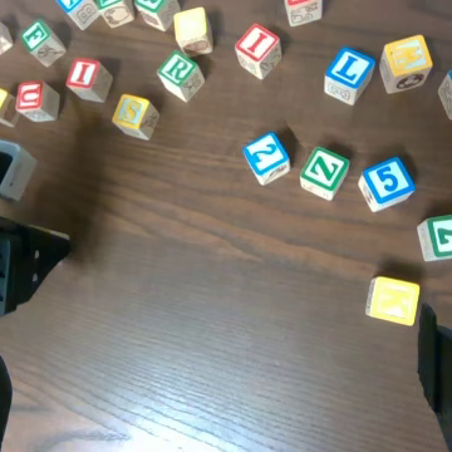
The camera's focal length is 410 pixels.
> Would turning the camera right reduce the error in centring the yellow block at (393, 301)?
Yes.
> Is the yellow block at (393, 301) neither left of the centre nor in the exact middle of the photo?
Yes.
